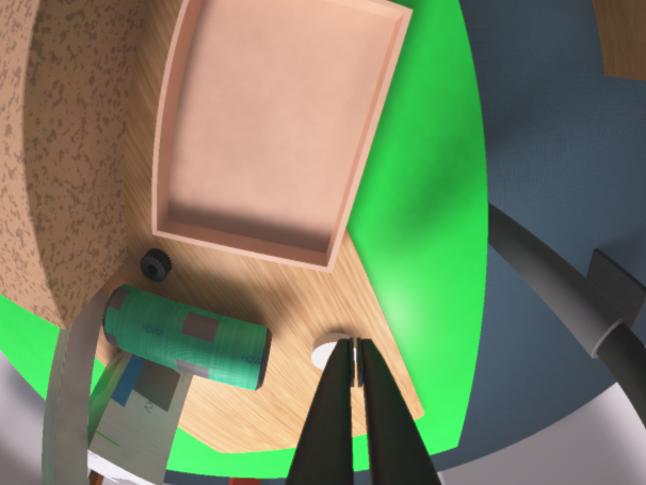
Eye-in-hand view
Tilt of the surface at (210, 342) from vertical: 33°
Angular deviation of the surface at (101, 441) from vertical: 0°
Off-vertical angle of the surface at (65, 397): 0°
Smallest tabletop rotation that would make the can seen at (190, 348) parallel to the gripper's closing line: 19°
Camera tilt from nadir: 28°
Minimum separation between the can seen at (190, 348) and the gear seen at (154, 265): 1.2 centimeters
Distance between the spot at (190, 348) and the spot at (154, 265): 7.0 centimeters
